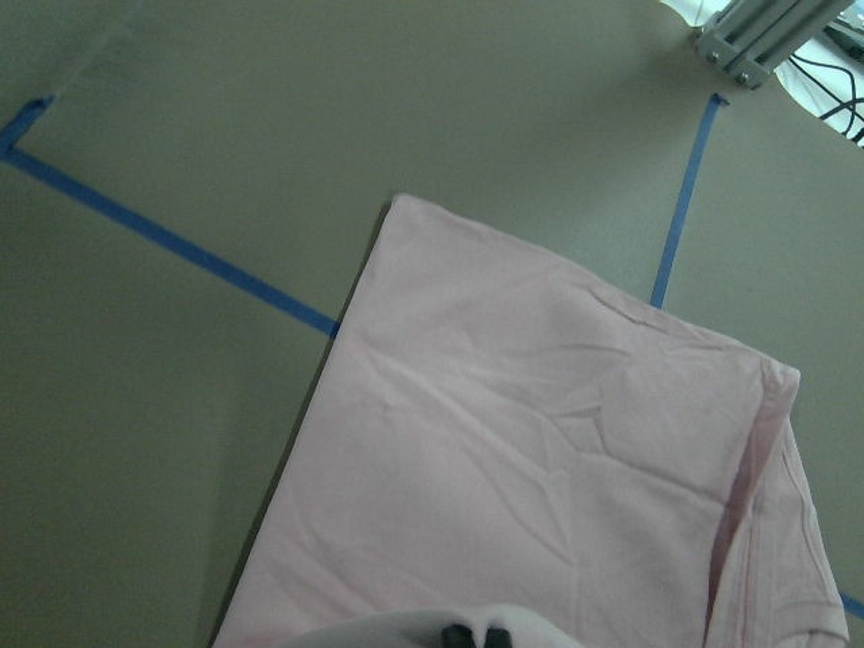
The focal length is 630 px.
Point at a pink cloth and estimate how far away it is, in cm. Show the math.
Pixel: (523, 438)
Opposite edges: (530, 245), (530, 608)
Span in the image = 608 - 245 = 363 px
Physical span ≈ 22.8 cm
Depth = focal length · physical span / span in the image = 630 · 22.8 / 363 = 39.6 cm
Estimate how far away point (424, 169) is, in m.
0.43
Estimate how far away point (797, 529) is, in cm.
42.4
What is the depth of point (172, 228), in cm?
36.0
